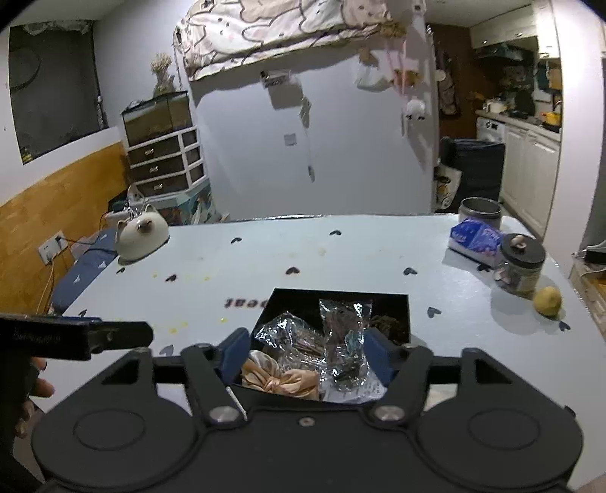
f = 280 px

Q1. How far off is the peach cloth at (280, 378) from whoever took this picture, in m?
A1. approximately 0.302 m

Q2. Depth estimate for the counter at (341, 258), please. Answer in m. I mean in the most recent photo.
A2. approximately 0.599 m

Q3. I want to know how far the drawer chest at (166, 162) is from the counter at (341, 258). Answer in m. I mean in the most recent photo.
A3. approximately 1.035 m

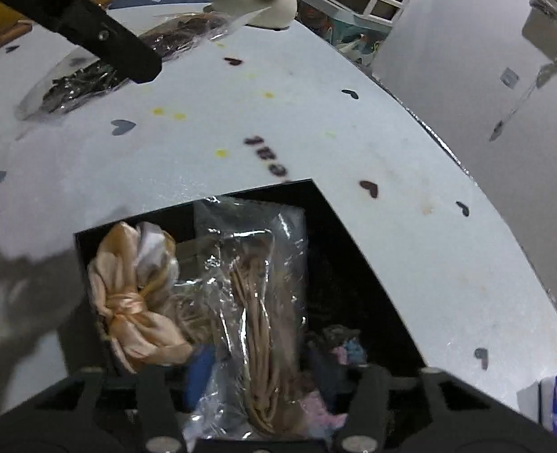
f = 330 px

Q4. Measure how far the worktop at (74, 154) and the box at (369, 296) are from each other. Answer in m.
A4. approximately 0.307 m

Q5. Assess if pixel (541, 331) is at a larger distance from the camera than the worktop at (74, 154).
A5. yep

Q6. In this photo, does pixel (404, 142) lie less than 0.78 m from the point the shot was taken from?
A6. yep

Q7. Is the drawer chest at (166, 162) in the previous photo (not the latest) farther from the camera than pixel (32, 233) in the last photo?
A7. yep

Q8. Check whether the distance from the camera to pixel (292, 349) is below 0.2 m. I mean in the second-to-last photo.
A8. nope

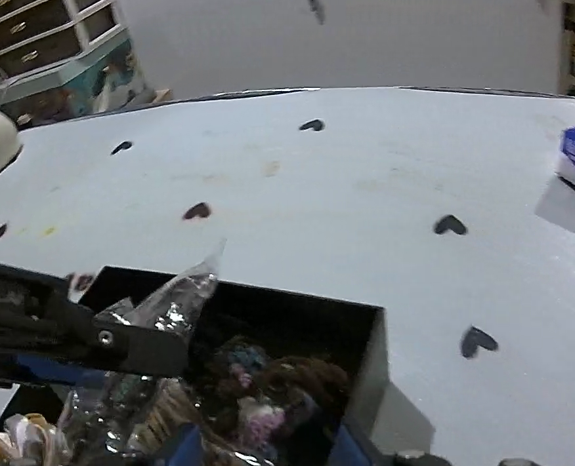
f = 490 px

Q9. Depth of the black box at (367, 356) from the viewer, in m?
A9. approximately 0.229 m

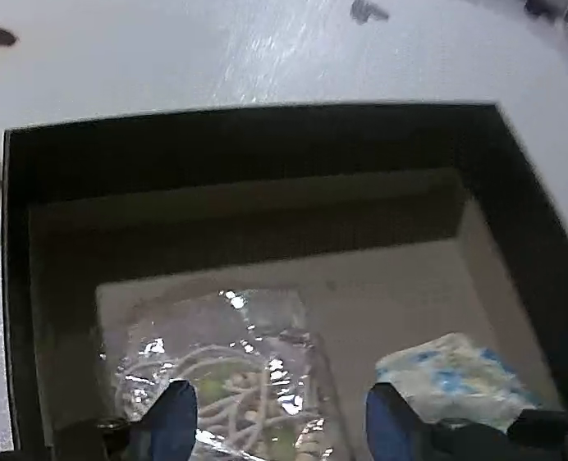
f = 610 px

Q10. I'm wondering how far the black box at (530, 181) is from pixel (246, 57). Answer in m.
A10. approximately 0.178 m

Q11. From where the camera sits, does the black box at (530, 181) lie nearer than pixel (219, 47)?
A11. yep

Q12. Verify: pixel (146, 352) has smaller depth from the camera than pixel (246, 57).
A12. yep

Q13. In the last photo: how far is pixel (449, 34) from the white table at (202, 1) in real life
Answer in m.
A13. approximately 0.167 m

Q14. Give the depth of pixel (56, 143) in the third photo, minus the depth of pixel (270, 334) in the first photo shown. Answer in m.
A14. 0.357 m

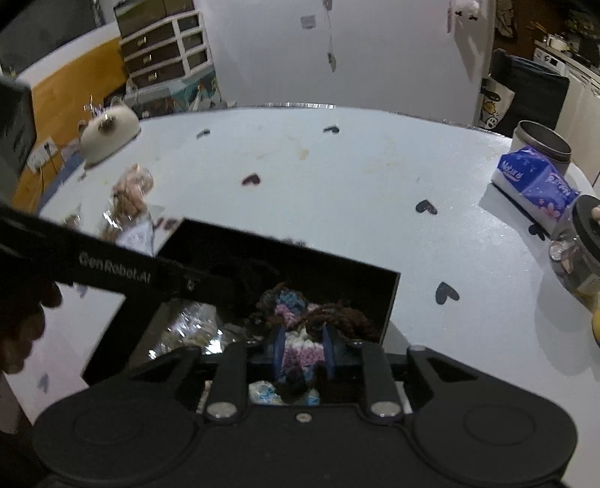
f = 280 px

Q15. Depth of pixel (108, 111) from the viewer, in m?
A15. approximately 0.488 m

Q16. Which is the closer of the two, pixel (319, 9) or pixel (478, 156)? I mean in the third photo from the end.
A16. pixel (478, 156)

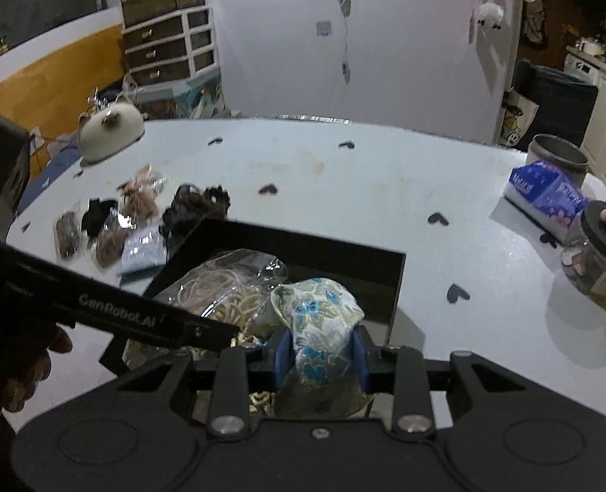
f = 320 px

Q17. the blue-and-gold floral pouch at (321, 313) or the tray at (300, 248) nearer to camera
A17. the blue-and-gold floral pouch

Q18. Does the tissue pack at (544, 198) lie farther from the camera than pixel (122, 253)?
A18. nope

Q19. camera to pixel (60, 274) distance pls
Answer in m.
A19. approximately 0.094 m

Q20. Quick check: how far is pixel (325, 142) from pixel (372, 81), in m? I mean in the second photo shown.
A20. approximately 0.289 m

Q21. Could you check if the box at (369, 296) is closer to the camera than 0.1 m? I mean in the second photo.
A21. nope

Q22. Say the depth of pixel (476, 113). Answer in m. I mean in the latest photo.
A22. approximately 0.987 m

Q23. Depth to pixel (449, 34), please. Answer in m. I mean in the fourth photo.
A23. approximately 0.393 m

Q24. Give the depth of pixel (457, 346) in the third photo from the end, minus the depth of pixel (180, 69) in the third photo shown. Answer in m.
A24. -1.145 m

